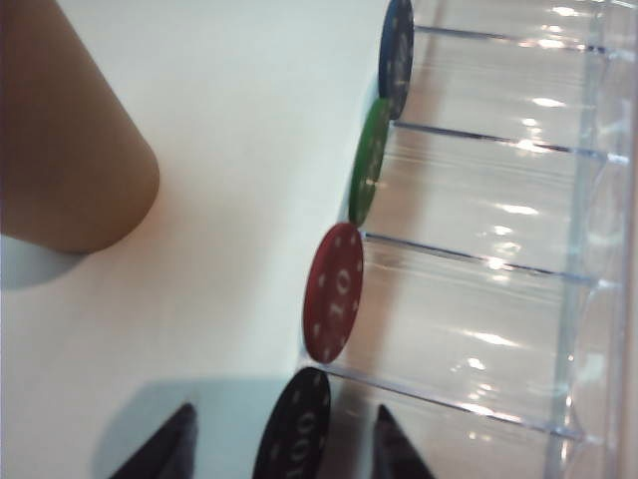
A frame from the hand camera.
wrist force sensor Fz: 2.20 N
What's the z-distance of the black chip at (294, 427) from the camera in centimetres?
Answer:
Approx. 10.3 cm
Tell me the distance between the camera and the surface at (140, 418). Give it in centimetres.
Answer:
Approx. 13.7 cm
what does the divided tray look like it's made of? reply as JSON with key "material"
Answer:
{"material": "clear plastic"}
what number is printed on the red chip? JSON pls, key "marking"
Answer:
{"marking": "10"}
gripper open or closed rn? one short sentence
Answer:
The gripper is open.
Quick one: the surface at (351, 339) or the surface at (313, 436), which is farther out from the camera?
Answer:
The surface at (351, 339)
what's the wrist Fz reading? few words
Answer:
Fz is 2.20 N
